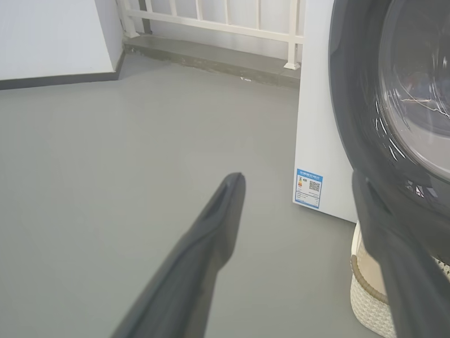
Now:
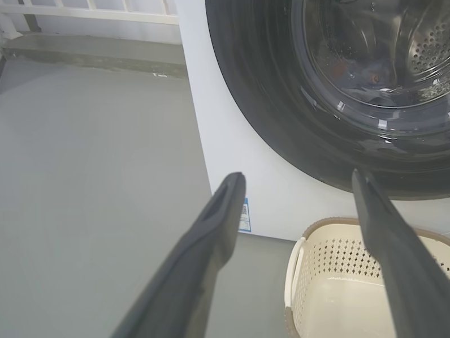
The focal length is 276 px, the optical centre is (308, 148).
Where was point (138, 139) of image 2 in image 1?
[227, 127]
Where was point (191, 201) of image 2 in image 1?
[269, 180]
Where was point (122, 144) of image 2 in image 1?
[214, 129]
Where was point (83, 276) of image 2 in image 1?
[186, 219]
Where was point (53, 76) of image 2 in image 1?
[160, 70]
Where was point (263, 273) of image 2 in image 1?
[325, 243]
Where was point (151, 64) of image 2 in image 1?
[239, 69]
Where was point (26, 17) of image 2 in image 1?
[143, 21]
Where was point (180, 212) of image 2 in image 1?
[260, 186]
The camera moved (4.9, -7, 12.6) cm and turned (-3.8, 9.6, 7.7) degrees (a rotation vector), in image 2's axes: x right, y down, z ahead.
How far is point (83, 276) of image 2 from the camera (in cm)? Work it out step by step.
Match in image 1: (186, 219)
Lens distortion: too large to triangulate
Depth ≈ 52.7 cm
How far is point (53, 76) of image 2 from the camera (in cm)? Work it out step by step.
Match in image 1: (160, 70)
Lens distortion: too large to triangulate
Depth ≈ 128.4 cm
